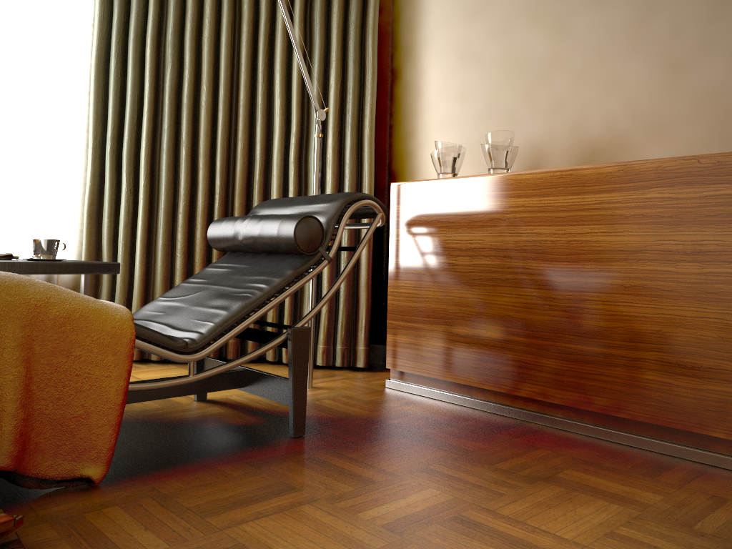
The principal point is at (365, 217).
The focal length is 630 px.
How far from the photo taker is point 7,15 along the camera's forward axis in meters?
3.10

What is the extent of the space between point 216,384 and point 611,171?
4.88 ft

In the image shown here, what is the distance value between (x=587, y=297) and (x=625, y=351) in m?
0.21

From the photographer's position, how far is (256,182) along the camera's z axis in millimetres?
3286

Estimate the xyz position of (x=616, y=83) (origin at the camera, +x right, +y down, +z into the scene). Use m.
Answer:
(1.00, -0.54, 2.53)

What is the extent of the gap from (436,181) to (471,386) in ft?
2.71

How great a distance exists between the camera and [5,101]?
3.10 meters

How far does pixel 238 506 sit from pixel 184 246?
77.3 inches

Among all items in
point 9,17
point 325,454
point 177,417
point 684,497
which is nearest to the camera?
point 684,497

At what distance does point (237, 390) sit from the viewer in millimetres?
2610

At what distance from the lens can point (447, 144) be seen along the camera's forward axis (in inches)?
107

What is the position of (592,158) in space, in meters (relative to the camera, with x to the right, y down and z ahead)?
(0.93, -0.24, 2.58)

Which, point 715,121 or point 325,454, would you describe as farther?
point 715,121

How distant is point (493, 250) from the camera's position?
2379 mm

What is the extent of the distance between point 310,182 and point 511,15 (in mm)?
1260

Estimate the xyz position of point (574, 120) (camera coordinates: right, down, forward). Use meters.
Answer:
(0.88, -0.41, 2.65)

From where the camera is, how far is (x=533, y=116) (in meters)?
2.80

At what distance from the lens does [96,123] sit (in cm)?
327

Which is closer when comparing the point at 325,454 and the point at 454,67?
the point at 325,454

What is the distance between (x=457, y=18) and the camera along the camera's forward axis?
3153 millimetres

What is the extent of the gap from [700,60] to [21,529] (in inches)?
97.8

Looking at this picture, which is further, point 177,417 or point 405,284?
point 405,284

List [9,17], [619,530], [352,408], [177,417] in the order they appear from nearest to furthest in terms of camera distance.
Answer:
1. [619,530]
2. [177,417]
3. [352,408]
4. [9,17]
